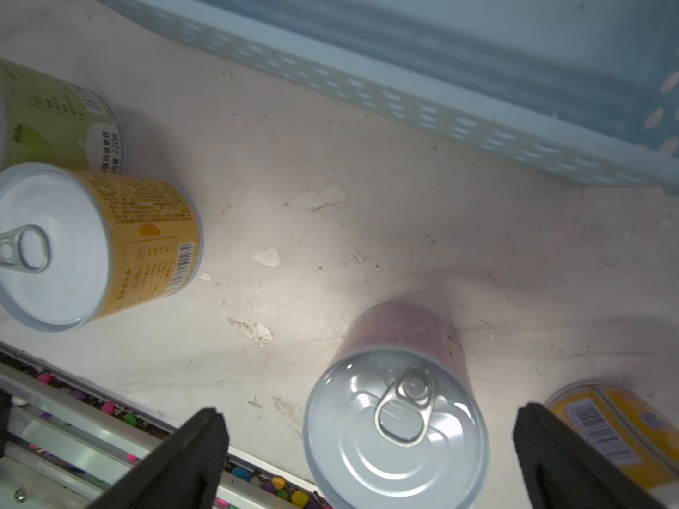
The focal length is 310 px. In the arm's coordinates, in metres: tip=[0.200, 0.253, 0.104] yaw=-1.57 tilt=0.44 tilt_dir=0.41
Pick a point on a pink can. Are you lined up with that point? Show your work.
Pink can: at (395, 429)
Where the gripper would land: (383, 375)
Gap right in the image ≈ 0.005 m
Gap up in the image ≈ -0.022 m
Image right, in the arm's axes = (cos(yaw), sin(yaw)) = (cos(-1.57), sin(-1.57)) = (0.001, -1.000)
Image up, in the arm's axes = (-sin(yaw), cos(yaw)) = (1.000, 0.001)
Move = gap right · image right + gap up · image up = 0.005 · (0.001, -1.000) + (-0.022) · (1.000, 0.001) = (-0.022, -0.005) m
New position = tip + move = (0.200, 0.253) + (-0.022, -0.005) = (0.178, 0.248) m
Distance to move = √((-0.022)² + (-0.005)²) = 0.023 m
Lined up (within 0.02 m)? 0.023 ≥ 0.02, so no
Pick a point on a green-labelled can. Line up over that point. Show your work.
Green-labelled can: at (7, 116)
Where the gripper would land: (383, 375)
Gap right in the image ≈ -0.175 m
Gap up in the image ≈ 0.102 m
Image right, in the arm's axes = (cos(yaw), sin(yaw)) = (cos(-1.57), sin(-1.57)) = (0.001, -1.000)
Image up, in the arm's axes = (-sin(yaw), cos(yaw)) = (1.000, 0.001)
Move = gap right · image right + gap up · image up = -0.175 · (0.001, -1.000) + 0.102 · (1.000, 0.001) = (0.102, 0.175) m
New position = tip + move = (0.200, 0.253) + (0.102, 0.175) = (0.302, 0.428) m
Distance to move = √(0.102² + 0.175²) = 0.203 m
Lined up to begin with (within 0.02 m)? 0.203 ≥ 0.02, so no
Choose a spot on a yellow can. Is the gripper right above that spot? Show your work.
Yellow can: at (90, 243)
Where the gripper would land: (383, 375)
Gap right in the image ≈ -0.134 m
Gap up in the image ≈ 0.047 m
Image right, in the arm's axes = (cos(yaw), sin(yaw)) = (cos(-1.57), sin(-1.57)) = (0.001, -1.000)
Image up, in the arm's axes = (-sin(yaw), cos(yaw)) = (1.000, 0.001)
Move = gap right · image right + gap up · image up = -0.134 · (0.001, -1.000) + 0.047 · (1.000, 0.001) = (0.047, 0.134) m
New position = tip + move = (0.200, 0.253) + (0.047, 0.134) = (0.247, 0.387) m
Distance to move = √(0.047² + 0.134²) = 0.142 m
Lined up (within 0.02 m)? 0.142 ≥ 0.02, so no
